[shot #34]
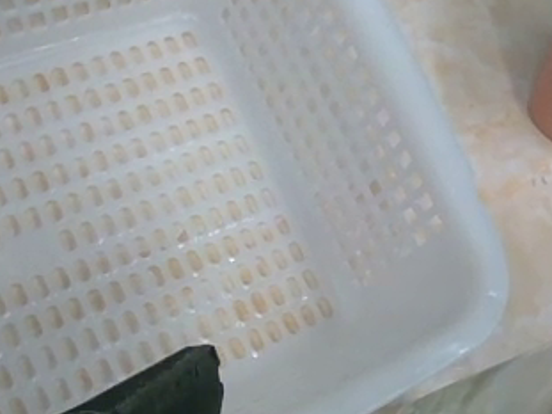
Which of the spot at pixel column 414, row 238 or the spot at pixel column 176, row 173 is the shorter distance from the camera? spot at pixel column 414, row 238
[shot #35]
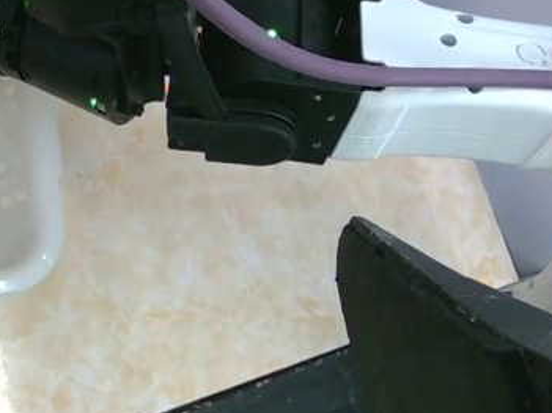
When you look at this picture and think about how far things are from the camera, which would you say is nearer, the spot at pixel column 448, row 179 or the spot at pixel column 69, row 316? spot at pixel column 69, row 316
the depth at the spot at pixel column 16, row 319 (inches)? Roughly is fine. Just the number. 17
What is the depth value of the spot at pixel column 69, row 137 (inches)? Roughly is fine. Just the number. 19
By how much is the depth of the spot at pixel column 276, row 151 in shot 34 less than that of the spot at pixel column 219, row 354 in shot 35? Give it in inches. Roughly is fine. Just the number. 5
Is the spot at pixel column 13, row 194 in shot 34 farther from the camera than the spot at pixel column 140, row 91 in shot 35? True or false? true
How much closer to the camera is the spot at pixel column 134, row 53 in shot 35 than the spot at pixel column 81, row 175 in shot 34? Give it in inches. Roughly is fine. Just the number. 5
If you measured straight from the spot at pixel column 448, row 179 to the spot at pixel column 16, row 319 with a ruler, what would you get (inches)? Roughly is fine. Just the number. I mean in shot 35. 23
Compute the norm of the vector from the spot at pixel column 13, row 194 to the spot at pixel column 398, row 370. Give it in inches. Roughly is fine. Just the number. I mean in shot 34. 8
